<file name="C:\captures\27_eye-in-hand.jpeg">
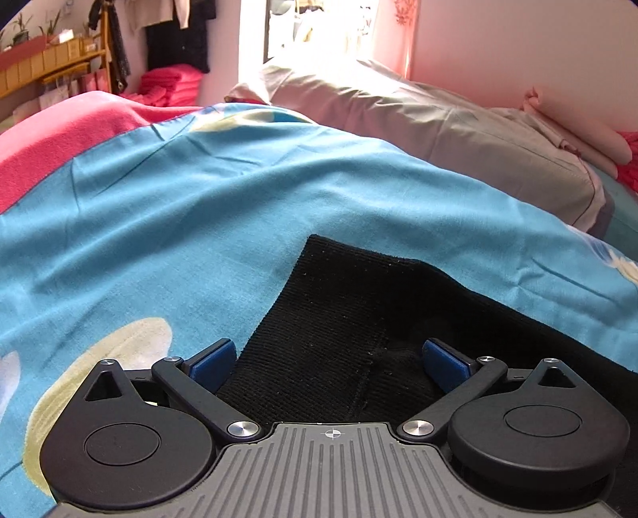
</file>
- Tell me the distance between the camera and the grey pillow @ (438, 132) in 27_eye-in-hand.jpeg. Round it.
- 63 cm
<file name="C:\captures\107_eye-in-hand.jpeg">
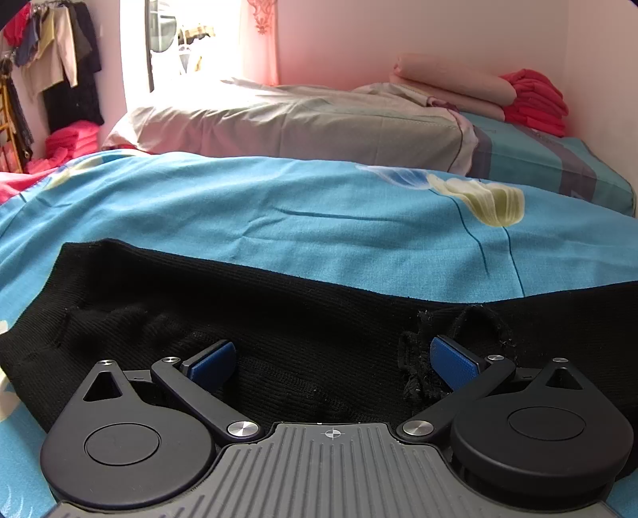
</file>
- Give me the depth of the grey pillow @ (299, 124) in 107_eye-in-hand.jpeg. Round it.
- 68 cm
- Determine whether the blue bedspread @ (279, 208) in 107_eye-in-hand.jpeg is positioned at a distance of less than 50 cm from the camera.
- yes
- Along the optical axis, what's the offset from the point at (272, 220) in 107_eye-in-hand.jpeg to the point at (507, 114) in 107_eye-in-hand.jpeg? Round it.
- 68 cm
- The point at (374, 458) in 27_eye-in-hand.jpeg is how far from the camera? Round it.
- 5 cm
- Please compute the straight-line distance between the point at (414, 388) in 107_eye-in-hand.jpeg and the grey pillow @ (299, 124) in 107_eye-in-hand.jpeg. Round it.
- 70 cm
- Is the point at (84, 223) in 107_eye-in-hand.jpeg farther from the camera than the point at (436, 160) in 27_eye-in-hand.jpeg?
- no
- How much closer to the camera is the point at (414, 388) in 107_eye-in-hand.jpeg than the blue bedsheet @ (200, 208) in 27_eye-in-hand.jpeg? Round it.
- 8 cm
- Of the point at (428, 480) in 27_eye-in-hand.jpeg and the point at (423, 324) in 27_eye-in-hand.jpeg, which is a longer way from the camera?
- the point at (423, 324) in 27_eye-in-hand.jpeg
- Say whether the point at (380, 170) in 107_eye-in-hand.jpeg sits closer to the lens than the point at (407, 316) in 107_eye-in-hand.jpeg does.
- no
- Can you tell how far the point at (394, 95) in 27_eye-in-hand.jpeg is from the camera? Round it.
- 71 cm
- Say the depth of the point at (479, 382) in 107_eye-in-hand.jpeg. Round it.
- 8 cm
